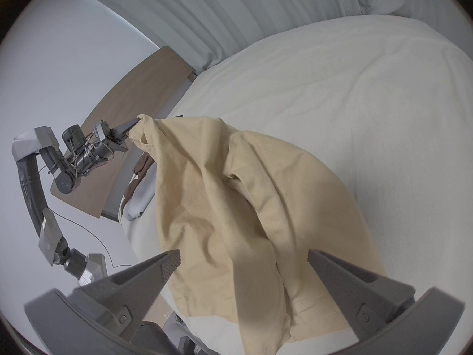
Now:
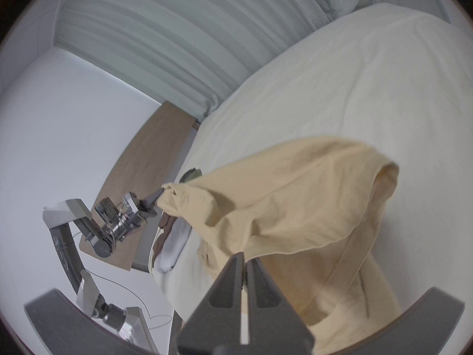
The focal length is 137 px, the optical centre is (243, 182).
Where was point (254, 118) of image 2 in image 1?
[258, 73]
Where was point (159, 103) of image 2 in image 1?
[158, 47]
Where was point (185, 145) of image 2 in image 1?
[176, 95]
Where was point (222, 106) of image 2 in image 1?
[225, 61]
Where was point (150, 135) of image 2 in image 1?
[141, 78]
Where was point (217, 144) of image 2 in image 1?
[211, 94]
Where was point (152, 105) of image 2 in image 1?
[150, 47]
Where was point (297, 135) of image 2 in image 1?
[301, 92]
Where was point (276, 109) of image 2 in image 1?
[283, 68]
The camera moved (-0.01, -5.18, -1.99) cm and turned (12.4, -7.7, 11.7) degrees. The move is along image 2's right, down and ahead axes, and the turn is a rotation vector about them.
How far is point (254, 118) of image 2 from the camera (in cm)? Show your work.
In image 1: (258, 73)
Lens distortion: too large to triangulate
Depth ≈ 48.8 cm
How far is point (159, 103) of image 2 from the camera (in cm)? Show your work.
In image 1: (158, 47)
Lens distortion: too large to triangulate
Depth ≈ 121.2 cm
